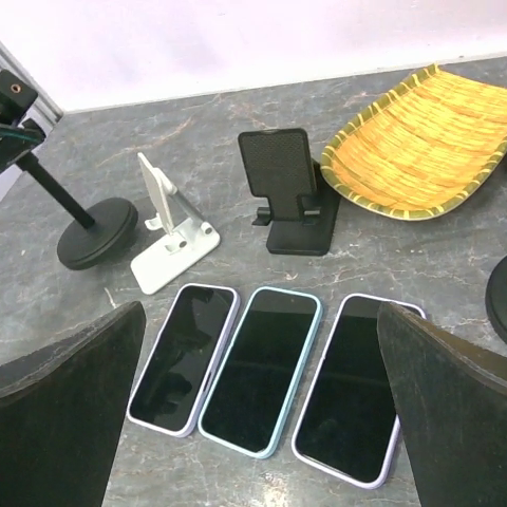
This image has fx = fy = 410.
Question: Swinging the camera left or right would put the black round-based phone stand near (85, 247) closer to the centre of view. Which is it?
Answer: left

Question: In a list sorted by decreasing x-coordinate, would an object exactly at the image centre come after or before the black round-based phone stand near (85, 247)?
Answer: before

